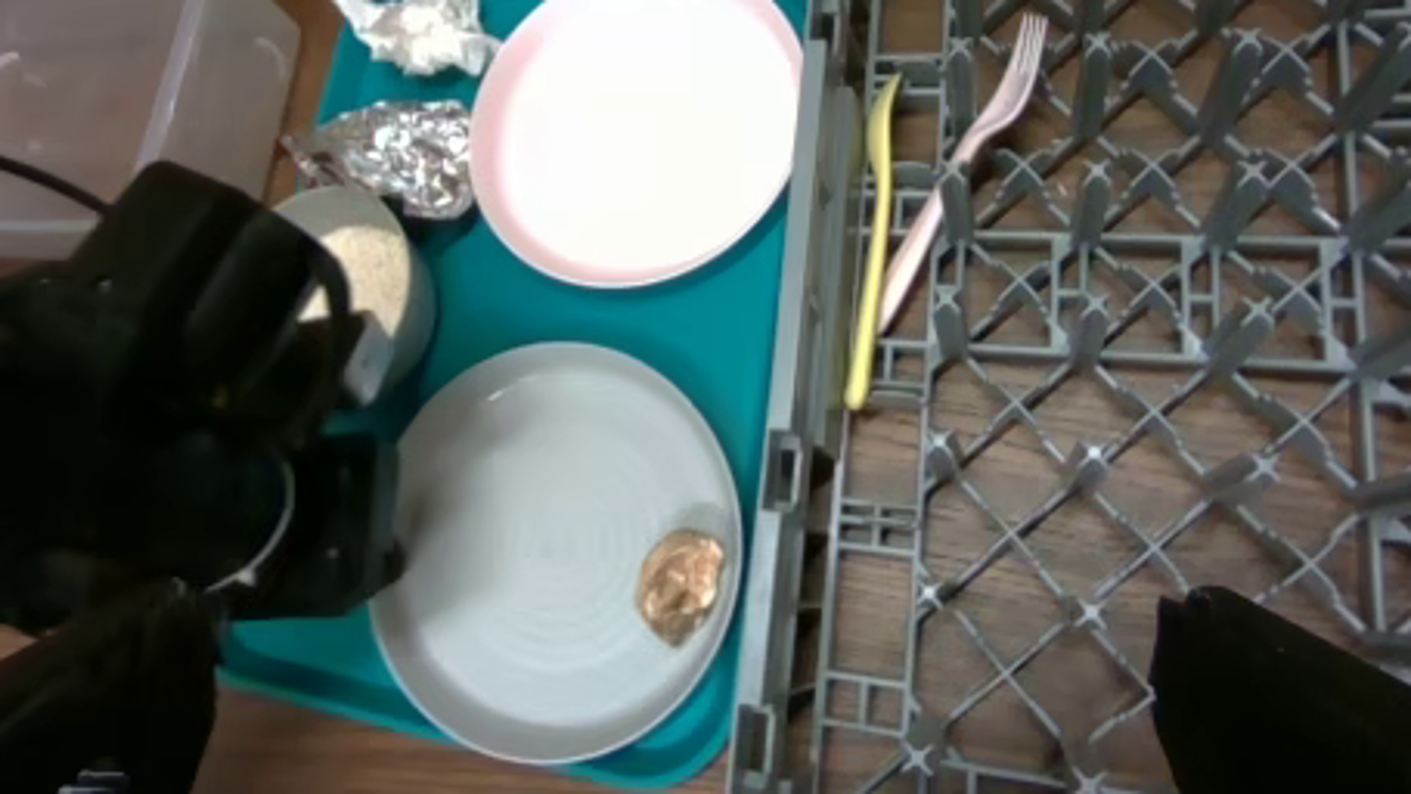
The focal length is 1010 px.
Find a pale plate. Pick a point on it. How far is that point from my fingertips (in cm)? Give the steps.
Where the fingertips would meet: pixel (680, 638), depth ≈ 9.5 cm
Pale plate: pixel (562, 460), depth ≈ 49.2 cm
Forward = object depth - fingertip depth = 49.2 - 9.5 = 39.7 cm
Right of the fingertips ≈ -5.8 cm
Down from the fingertips ≈ 5.9 cm
Distance = √(forward² + right² + down²) = √(39.7² + (-5.8)² + 5.9²) = 40.6 cm
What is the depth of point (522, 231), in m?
0.529
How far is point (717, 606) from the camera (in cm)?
44.3
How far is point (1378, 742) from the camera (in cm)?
6.6
